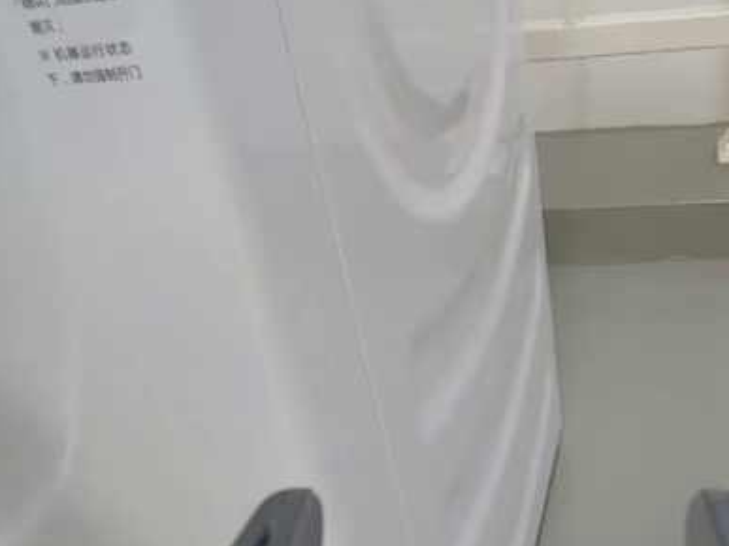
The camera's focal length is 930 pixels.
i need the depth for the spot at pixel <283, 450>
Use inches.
Somewhere near 12.5 in.
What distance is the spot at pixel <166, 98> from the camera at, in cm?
I'd say 26.6 cm.
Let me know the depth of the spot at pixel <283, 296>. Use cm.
Roughly 29.5 cm from the viewpoint.
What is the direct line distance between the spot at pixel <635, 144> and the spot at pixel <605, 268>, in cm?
About 18.1 cm, straight-line.
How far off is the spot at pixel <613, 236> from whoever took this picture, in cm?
It's roughly 102.5 cm from the lens.
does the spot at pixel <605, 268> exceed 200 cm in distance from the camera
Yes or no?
No.
